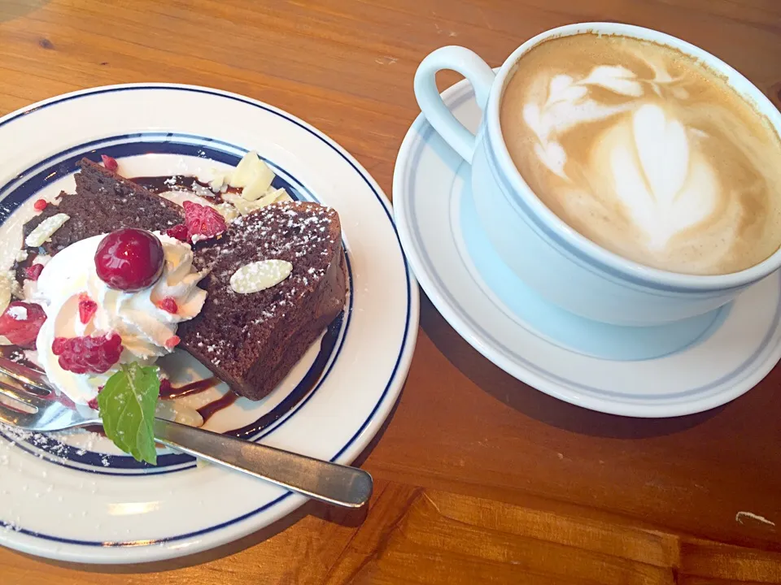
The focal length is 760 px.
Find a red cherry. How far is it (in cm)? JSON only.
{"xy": [129, 259], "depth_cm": 25.9}
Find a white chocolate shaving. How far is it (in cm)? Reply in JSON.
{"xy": [259, 275], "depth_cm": 29.0}
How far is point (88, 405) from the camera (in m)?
0.269
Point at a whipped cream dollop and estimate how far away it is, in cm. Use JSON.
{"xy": [111, 310], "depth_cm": 27.1}
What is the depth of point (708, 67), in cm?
29.5
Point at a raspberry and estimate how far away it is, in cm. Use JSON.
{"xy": [88, 353], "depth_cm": 25.8}
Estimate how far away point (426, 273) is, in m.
0.281
